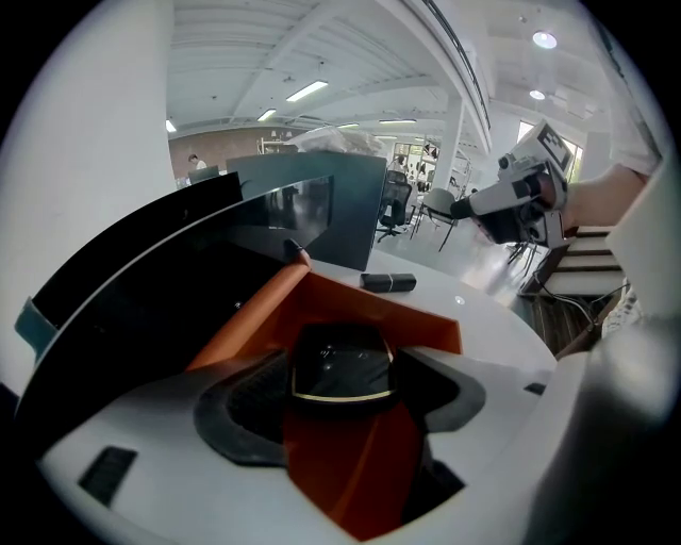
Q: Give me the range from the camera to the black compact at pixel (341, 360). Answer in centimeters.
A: 10.0 cm
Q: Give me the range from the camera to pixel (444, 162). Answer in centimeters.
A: 213.4 cm
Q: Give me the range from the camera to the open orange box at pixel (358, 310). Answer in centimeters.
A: 12.7 cm
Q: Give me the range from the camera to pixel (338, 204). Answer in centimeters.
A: 18.6 cm
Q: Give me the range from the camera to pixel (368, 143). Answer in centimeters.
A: 15.9 cm
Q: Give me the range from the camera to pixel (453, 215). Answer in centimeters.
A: 19.3 cm
